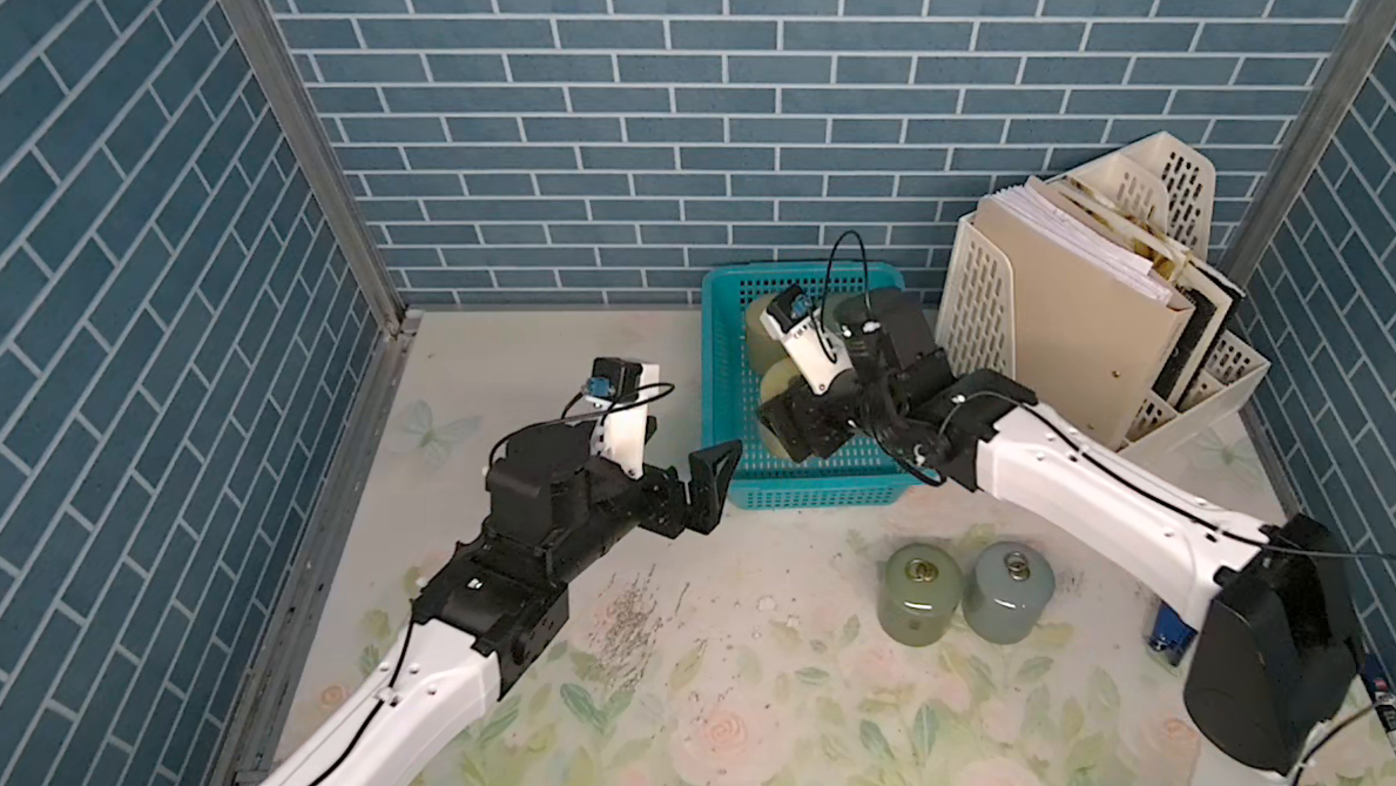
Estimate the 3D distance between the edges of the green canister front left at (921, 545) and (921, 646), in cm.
11.3
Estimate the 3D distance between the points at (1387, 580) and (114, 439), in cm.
125.4
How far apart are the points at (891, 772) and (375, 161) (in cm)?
92.9
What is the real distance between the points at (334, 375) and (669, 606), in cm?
55.6
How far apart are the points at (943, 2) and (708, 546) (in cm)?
65.6
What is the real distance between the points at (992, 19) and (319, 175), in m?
0.82
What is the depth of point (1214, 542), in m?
0.51
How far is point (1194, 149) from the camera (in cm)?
104.5
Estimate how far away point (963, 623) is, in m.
0.94
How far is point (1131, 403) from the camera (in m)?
0.92
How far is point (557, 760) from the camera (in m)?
0.85
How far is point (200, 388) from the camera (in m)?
0.86
